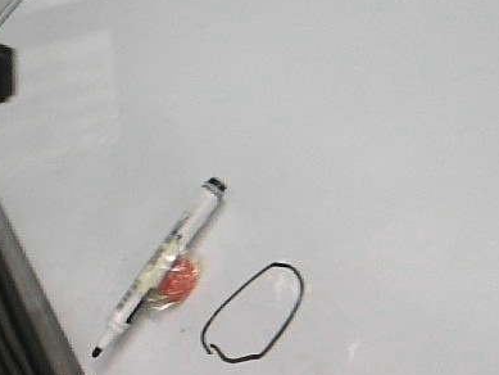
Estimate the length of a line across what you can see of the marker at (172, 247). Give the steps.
True size: about 13.8 cm
Edge pixels: (93, 357), (220, 181)
Apparent size = sqrt((220 - 93)^2 + (357 - 181)^2) = 217 px
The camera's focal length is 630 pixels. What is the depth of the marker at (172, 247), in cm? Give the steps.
Depth = focal length * true size / apparent size = 630 * 13.8 / 217 = 40.1 cm
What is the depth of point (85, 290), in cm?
46.6
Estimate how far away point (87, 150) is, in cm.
53.2
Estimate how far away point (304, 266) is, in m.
0.360
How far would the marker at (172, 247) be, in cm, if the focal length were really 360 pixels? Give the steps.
Depth = focal length * true size / apparent size = 360 * 13.8 / 217 = 22.9 cm
